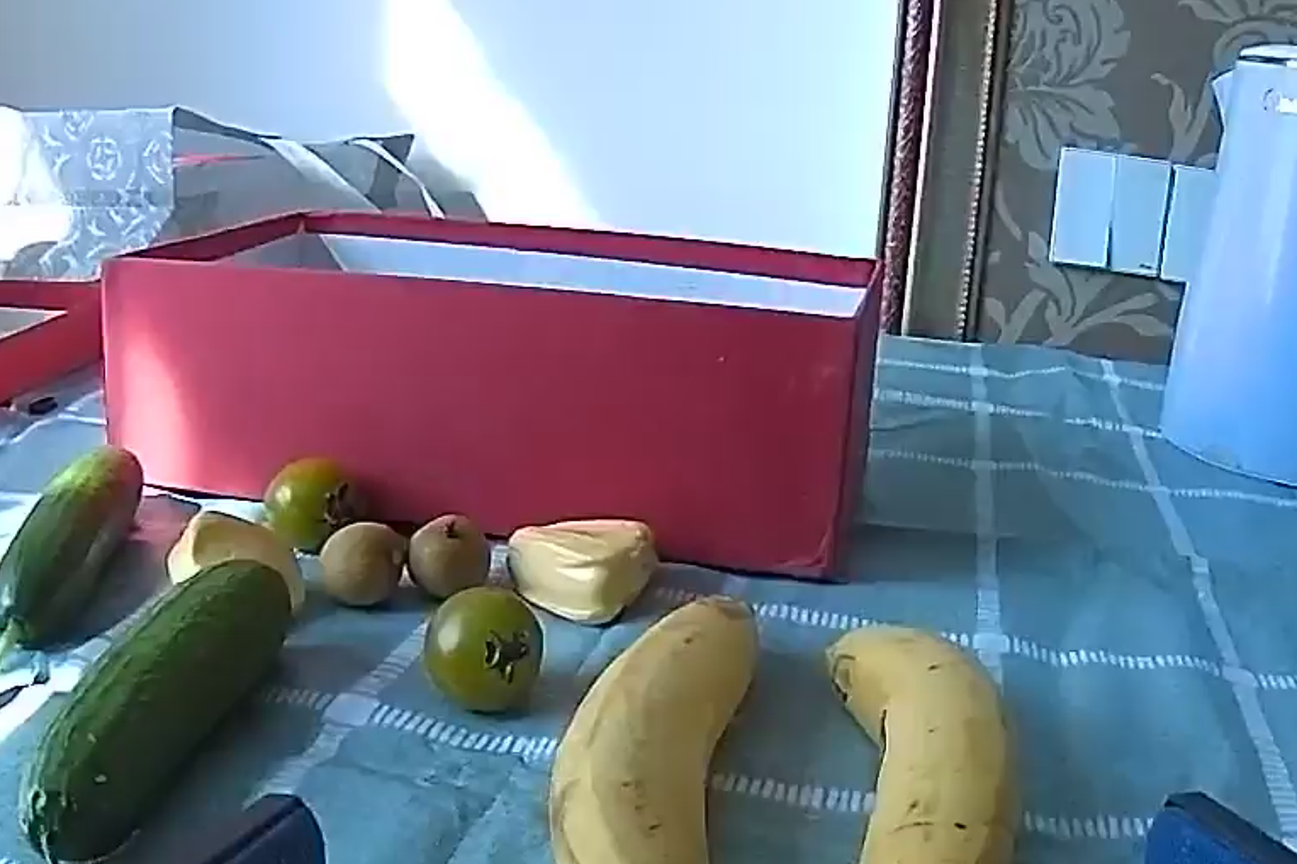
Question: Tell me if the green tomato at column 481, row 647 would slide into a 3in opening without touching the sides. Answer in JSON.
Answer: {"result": true}

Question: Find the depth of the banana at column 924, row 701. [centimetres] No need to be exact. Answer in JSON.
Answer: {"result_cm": 32}

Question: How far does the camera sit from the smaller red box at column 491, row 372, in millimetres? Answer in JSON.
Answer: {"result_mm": 449}

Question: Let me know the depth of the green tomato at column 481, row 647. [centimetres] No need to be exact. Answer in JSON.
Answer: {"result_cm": 34}

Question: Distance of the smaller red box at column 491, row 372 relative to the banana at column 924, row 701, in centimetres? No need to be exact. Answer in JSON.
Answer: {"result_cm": 21}

